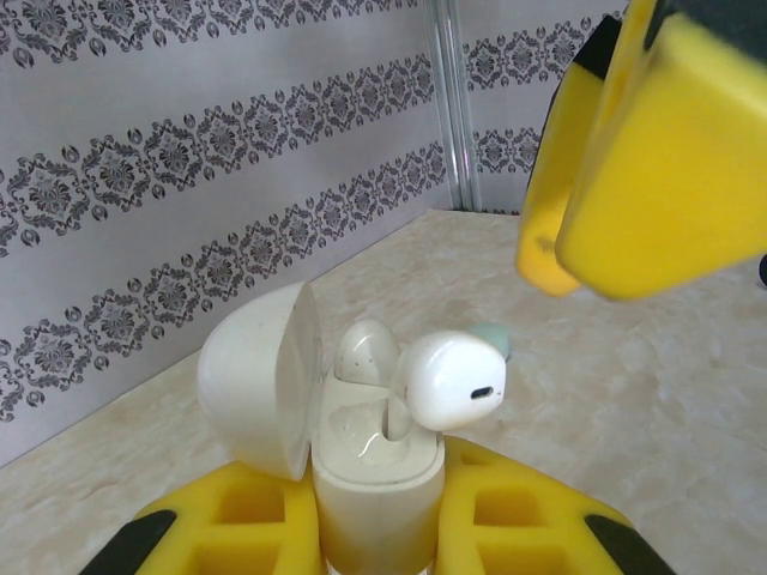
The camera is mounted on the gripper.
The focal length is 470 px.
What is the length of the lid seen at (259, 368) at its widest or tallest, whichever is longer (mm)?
Maybe 29 millimeters.
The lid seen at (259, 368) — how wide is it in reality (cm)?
My estimate is 2.0 centimeters.
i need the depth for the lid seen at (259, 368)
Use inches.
Its depth is about 2.6 inches.
